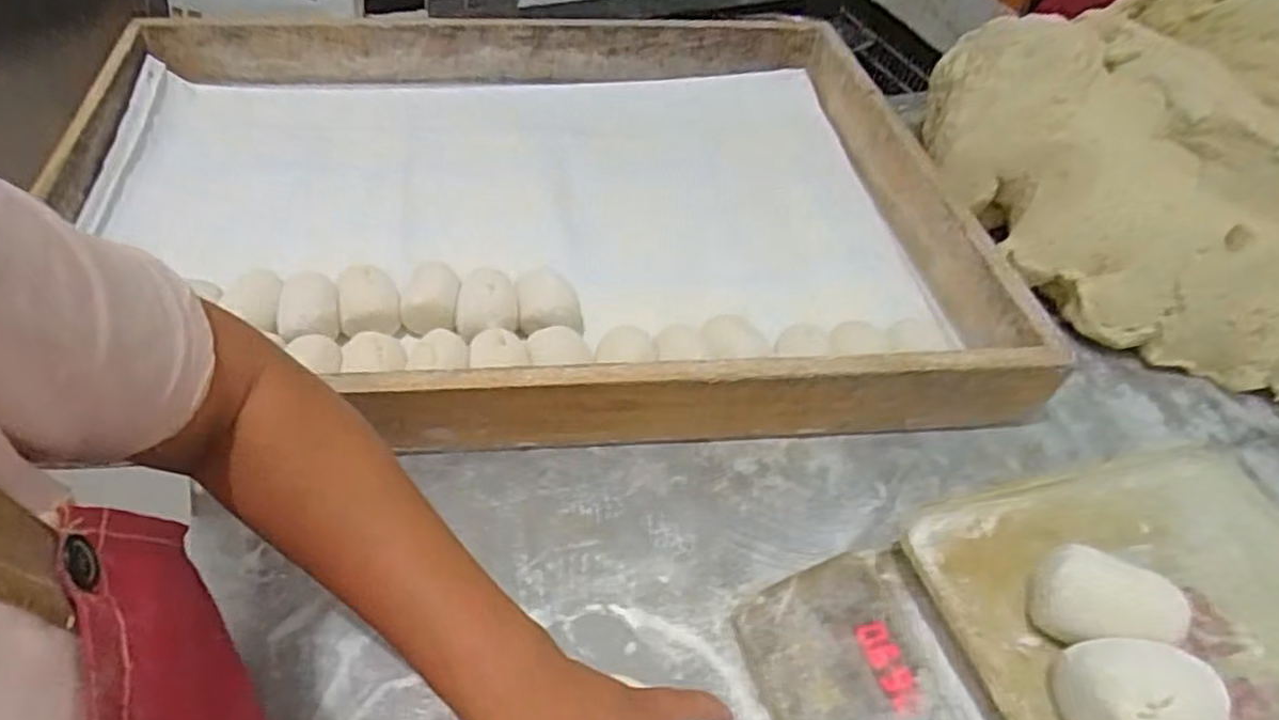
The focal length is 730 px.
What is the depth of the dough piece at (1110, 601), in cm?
36.3
